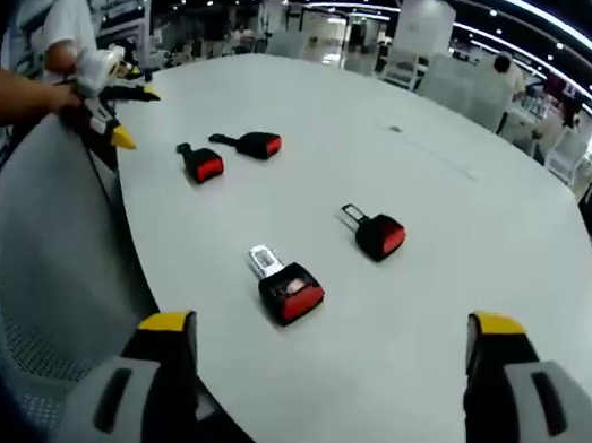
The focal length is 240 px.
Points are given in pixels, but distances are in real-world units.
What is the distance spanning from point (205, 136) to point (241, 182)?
194 mm

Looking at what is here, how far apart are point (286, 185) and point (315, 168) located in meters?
0.065

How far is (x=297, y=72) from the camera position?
96.2 cm

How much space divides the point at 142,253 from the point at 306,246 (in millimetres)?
202

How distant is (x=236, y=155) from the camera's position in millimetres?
403

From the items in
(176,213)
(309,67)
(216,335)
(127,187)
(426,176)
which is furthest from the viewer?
(309,67)

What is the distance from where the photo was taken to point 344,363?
0.182 m

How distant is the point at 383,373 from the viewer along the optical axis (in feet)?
0.566

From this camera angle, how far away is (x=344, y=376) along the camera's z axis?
173mm

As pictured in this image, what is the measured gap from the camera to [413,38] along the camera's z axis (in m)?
3.078

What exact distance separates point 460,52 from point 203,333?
247.13 inches

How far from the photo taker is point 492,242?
28.5 cm

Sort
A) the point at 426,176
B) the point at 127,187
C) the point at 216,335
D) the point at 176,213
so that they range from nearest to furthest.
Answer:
1. the point at 216,335
2. the point at 176,213
3. the point at 127,187
4. the point at 426,176

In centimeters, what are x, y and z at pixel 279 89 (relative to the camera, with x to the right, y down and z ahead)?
(-6.6, -44.2, 71.9)

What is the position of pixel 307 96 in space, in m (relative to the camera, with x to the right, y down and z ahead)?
(0.029, -0.391, 0.677)

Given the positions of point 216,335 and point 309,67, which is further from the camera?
point 309,67

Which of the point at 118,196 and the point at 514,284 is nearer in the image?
the point at 514,284

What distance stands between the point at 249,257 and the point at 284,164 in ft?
0.619

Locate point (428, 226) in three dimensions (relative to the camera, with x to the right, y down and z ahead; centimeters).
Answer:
(18.8, 0.9, 30.4)

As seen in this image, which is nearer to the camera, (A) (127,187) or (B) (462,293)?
(B) (462,293)

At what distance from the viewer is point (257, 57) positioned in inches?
53.93

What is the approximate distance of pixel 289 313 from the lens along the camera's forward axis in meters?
0.198

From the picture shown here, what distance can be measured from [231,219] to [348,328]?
0.188 metres
